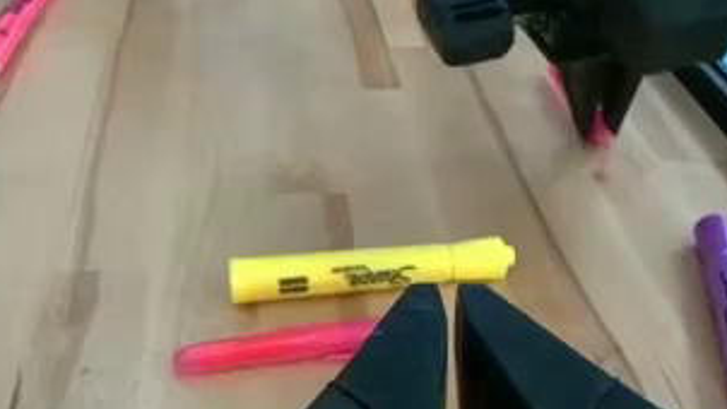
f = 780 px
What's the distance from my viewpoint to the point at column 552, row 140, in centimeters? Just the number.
43.1
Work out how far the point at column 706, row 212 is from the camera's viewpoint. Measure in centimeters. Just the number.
39.1
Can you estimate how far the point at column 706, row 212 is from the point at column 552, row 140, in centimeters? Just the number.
8.9
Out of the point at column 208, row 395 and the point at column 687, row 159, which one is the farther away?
point at column 687, row 159
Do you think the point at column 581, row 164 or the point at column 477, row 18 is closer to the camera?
point at column 477, row 18
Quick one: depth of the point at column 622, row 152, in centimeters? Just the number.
42.7
